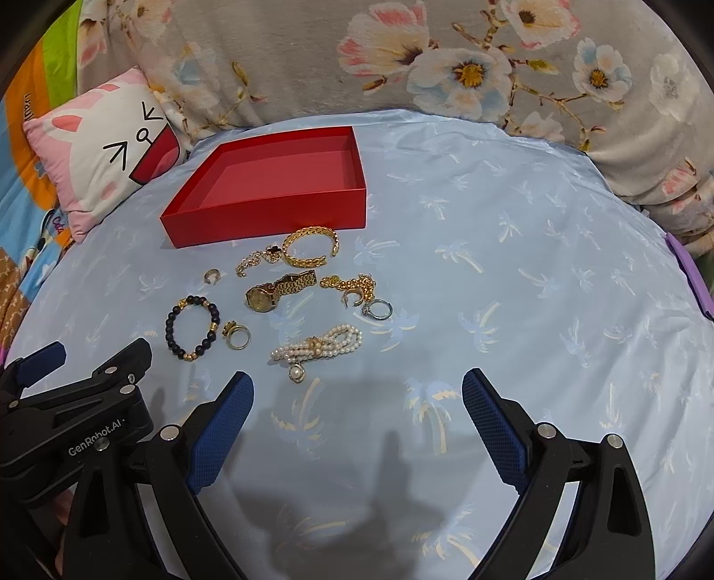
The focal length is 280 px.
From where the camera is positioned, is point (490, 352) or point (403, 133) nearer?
point (490, 352)

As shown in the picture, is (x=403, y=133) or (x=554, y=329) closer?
(x=554, y=329)

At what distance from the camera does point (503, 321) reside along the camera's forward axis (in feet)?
0.71

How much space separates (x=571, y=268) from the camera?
26.2cm

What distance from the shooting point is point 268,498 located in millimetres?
134

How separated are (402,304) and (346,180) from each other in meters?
0.23

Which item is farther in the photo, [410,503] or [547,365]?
[547,365]

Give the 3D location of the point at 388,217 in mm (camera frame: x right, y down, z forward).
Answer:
(35, -97, 313)

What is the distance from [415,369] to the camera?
7.62 inches

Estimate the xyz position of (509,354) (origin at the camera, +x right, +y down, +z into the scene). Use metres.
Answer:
(0.122, 0.044, 0.197)

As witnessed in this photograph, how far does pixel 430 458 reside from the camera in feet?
0.50

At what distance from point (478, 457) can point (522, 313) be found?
137mm

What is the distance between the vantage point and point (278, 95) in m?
0.46

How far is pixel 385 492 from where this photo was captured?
0.456ft

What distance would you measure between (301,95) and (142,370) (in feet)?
1.96

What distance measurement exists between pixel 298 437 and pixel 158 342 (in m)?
0.16

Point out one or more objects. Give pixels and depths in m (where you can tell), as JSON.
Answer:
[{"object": "silver ring", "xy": [378, 309]}, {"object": "gold bangle", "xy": [311, 248]}, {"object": "purple strip", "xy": [690, 272]}, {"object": "black bead bracelet", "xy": [193, 328]}, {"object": "empty red box", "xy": [268, 219], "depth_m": 0.275}, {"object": "pearl bracelet", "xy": [319, 346]}]

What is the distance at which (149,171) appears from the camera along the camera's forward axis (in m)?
0.44
